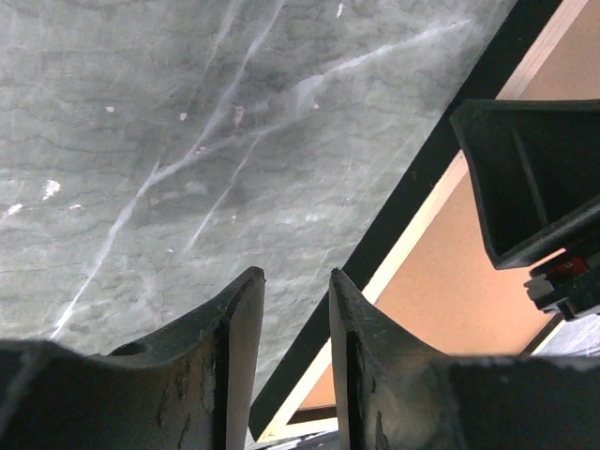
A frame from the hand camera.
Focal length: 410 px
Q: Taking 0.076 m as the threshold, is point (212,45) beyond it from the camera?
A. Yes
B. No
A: A. Yes
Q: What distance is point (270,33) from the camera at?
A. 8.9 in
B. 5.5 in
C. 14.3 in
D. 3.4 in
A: B. 5.5 in
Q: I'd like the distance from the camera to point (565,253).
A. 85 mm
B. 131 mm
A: B. 131 mm
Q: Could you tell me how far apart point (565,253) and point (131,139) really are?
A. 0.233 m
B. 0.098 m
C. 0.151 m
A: C. 0.151 m
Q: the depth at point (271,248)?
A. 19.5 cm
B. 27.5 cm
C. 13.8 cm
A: A. 19.5 cm
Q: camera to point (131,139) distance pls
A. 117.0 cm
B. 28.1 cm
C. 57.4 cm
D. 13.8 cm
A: D. 13.8 cm
